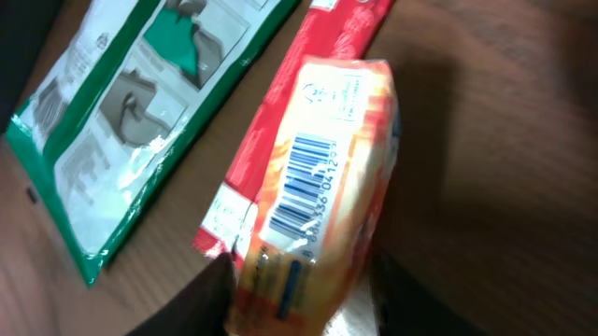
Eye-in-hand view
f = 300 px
The gap from the gripper tips to the black barcode near column 291, row 217 is around 1.3 inches.
